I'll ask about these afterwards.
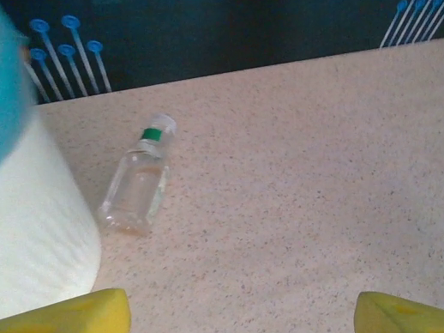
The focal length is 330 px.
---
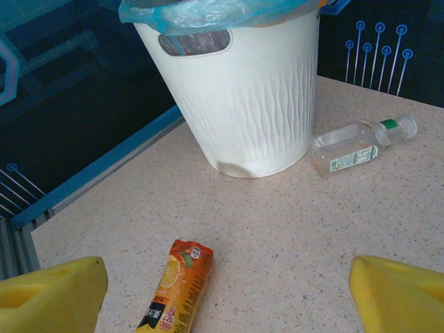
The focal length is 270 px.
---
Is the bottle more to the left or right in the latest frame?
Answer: Right.
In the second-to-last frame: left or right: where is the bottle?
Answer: Left.
